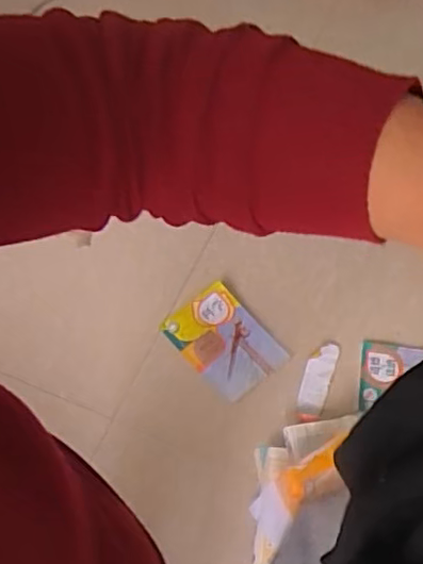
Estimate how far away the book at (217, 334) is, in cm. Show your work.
Edges: (185, 303), (259, 383)
True span ≈ 25.5 cm
Span in the image = √((259 − 185)² + (383 − 303)²) = 109 px
Focal length ≈ 640 px
Distance from the camera = focal length × true span ÷ span in the image = 640 × 25.5 ÷ 109 = 149.7 cm
